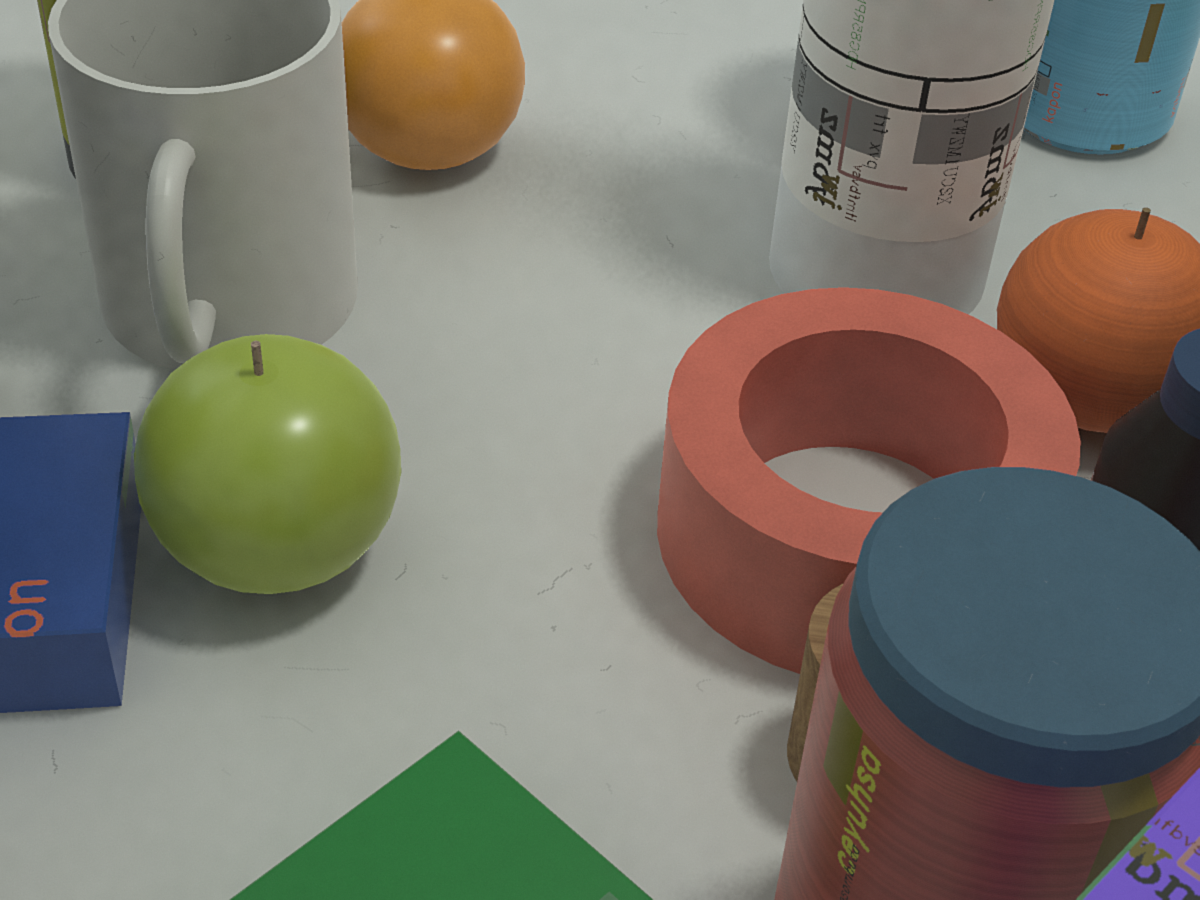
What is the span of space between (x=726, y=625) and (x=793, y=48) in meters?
0.319

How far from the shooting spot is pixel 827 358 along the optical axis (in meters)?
0.548

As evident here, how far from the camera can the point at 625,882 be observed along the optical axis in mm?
425

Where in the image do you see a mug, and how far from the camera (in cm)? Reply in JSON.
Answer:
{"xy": [212, 157], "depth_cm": 53.0}

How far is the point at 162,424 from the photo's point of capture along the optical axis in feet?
1.594

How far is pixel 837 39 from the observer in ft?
1.815

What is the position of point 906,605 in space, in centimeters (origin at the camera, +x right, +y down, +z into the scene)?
(5.8, 3.0, 34.8)

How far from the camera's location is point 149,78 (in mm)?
597

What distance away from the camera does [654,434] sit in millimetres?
575

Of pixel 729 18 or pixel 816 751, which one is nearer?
pixel 816 751

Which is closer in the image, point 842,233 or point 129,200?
point 129,200

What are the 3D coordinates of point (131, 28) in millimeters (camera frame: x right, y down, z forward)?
(-149, -134, 581)

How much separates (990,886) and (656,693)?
160mm

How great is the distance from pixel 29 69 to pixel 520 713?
368 mm

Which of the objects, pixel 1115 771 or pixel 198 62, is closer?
pixel 1115 771

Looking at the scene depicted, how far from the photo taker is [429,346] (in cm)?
60.2

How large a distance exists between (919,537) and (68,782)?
0.238m

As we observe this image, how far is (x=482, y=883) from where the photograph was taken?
423 mm
